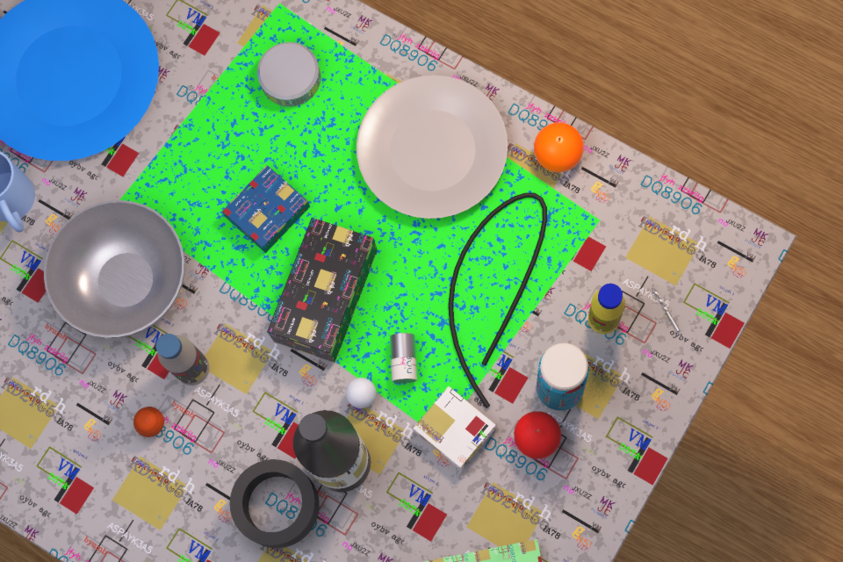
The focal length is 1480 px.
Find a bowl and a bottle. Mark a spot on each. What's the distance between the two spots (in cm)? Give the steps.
Bowl: pixel (114, 269), depth ≈ 200.2 cm
Bottle: pixel (606, 308), depth ≈ 183.7 cm
Offset across the image ≈ 64.8 cm
Depth offset = 200.2 - 183.7 = 16.5 cm
Distance = sqrt(offset across the image^2 + depth offset^2) = sqrt(64.8^2 + 16.5^2) = 66.9 cm
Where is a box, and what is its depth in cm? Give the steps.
Pixel: (454, 428)
Edges: (430, 407), (478, 448)
Apparent size = sqrt((478 - 430)^2 + (448 - 407)^2) = 63 px
Real size ≈ 8.1 cm
Distance = focal length * real size / apparent size = 1480 * 8.1 / 63 = 190.3 cm
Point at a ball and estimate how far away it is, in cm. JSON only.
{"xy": [361, 392], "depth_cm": 190.4}
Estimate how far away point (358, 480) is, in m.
1.879
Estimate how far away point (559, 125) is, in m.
1.966
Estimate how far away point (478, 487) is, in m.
1.905
